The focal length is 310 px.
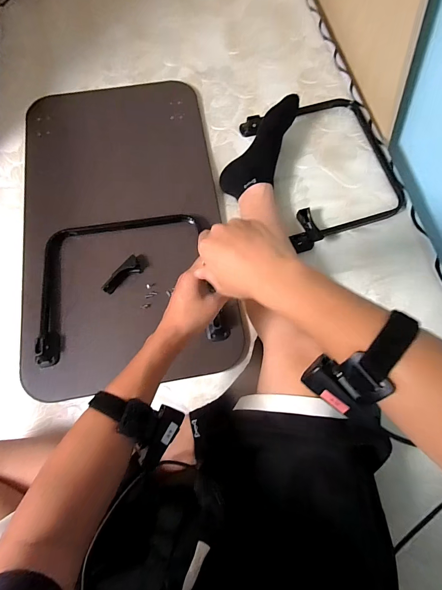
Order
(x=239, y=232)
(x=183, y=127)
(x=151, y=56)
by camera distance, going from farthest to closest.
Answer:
(x=151, y=56), (x=183, y=127), (x=239, y=232)

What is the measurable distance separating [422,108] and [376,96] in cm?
12.8

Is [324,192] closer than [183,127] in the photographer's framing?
Yes

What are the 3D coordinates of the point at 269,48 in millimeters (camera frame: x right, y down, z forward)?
(122, -615, 767)

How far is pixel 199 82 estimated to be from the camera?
2.463 ft

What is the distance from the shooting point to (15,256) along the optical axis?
60.4cm

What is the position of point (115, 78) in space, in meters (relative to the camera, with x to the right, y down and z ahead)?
(-0.267, -0.548, 0.776)

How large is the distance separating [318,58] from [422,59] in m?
0.231

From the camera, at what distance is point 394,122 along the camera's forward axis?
25.41 inches

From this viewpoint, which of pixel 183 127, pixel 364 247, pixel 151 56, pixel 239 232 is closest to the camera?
pixel 239 232

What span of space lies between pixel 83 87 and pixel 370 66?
2.274 ft

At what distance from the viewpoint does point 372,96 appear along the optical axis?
0.717m

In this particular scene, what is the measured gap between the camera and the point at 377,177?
2.062 ft

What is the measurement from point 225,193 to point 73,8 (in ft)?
2.446

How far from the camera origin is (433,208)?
0.628m

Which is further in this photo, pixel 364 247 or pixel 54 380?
pixel 364 247

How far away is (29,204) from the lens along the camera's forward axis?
0.640 meters

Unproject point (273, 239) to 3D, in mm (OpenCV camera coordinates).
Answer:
(50, -52, 289)

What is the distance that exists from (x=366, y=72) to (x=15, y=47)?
896mm

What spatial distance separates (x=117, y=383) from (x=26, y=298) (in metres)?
0.354

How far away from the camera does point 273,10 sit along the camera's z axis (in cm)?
80.4

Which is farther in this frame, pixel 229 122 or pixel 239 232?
pixel 229 122

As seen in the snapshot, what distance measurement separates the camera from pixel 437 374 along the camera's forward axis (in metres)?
0.211
